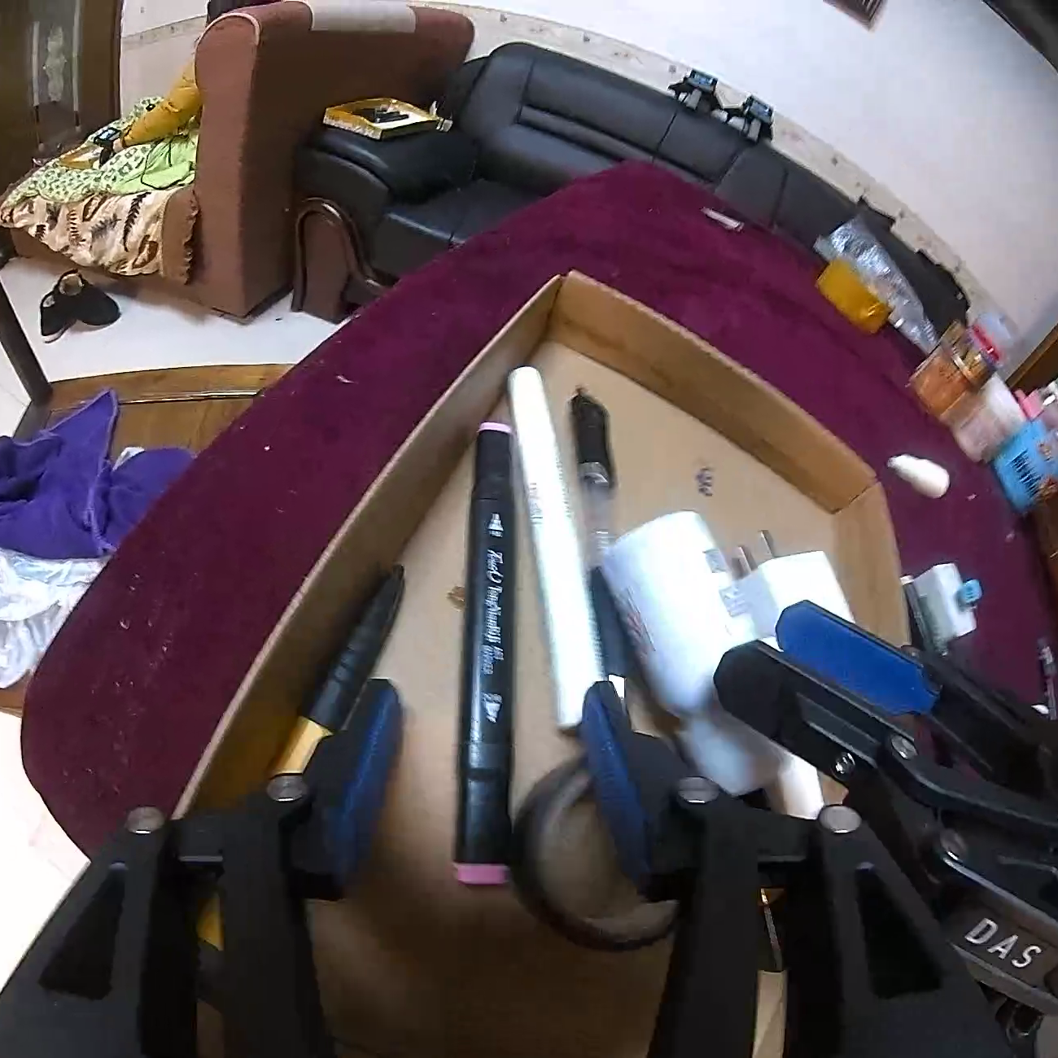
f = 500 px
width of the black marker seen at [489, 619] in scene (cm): 1.3
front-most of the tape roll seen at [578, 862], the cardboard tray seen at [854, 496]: tape roll
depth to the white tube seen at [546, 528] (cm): 15.7
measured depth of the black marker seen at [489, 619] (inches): 5.3
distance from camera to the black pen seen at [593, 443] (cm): 19.0
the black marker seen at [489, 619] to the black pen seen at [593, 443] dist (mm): 92
